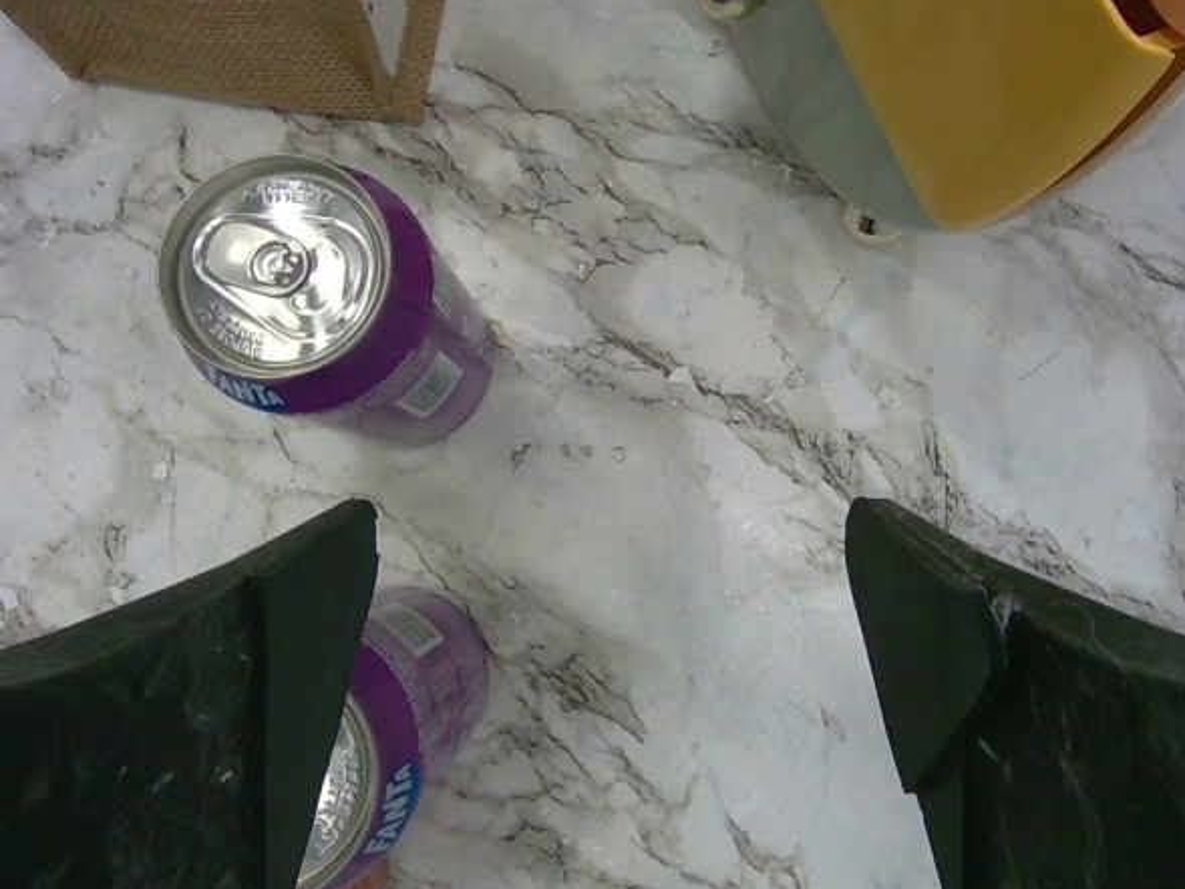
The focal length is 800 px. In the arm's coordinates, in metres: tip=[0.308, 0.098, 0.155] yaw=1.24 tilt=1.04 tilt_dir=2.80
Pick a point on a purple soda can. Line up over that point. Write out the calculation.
Purple soda can: at (310, 296)
Spot straight below the gripper: (613, 529)
Gap right in the picture ≈ -0.069 m
Gap up in the picture ≈ 0.051 m
Picture right, in the arm's axes = (cos(yaw), sin(yaw)) = (cos(1.24), sin(1.24)) = (0.325, 0.946)
Picture up, in the arm's axes = (-sin(yaw), cos(yaw)) = (-0.946, 0.325)
Move = gap right × picture right + gap up × picture up = -0.069 × (0.325, 0.946) + 0.051 × (-0.946, 0.325) = (-0.071, -0.049) m
Target = tip + move = (0.308, 0.098) + (-0.071, -0.049) = (0.237, 0.049) m
Length of the move = √((-0.071)² + (-0.049)²) = 0.086 m
Lined up already (within 0.02 m)? 0.086 ≥ 0.02, so no
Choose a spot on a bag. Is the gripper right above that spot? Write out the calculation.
Bag: at (274, 19)
Spot straight below the gripper: (613, 529)
Gap right in the picture ≈ -0.114 m
Gap up in the picture ≈ 0.170 m
Picture right, in the arm's axes = (cos(yaw), sin(yaw)) = (cos(1.24), sin(1.24)) = (0.325, 0.946)
Picture up, in the arm's axes = (-sin(yaw), cos(yaw)) = (-0.946, 0.325)
Move = gap right × picture right + gap up × picture up = -0.114 × (0.325, 0.946) + 0.170 × (-0.946, 0.325) = (-0.198, -0.053) m
Target = tip + move = (0.308, 0.098) + (-0.198, -0.053) = (0.110, 0.045) m
Length of the move = √((-0.198)² + (-0.053)²) = 0.205 m
Lined up (within 0.02 m)? 0.205 ≥ 0.02, so no
